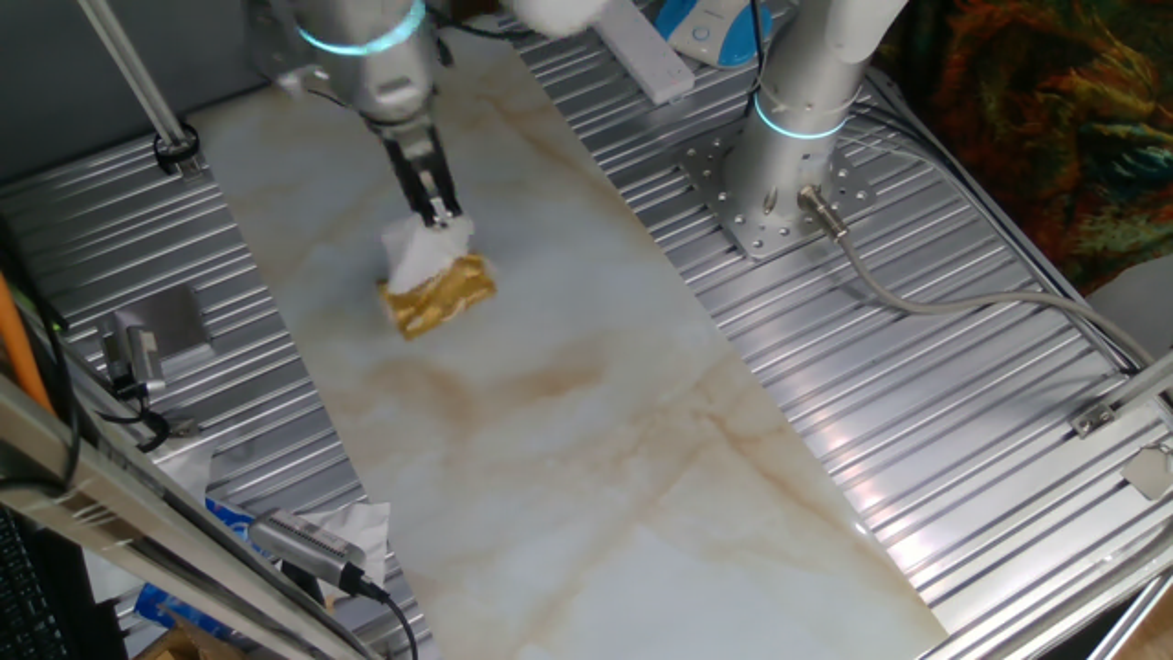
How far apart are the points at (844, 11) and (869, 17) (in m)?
0.041
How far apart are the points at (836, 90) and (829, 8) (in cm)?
13.9
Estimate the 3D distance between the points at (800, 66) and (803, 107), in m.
0.061
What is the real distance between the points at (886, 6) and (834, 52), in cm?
7.0
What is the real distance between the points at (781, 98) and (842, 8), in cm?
16.9
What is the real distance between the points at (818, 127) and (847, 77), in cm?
8.2
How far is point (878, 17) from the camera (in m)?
0.924
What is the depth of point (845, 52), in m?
0.960
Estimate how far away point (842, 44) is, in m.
0.944
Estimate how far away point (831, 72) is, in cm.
98.7
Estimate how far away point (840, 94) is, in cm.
102.9
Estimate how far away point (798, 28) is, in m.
0.965
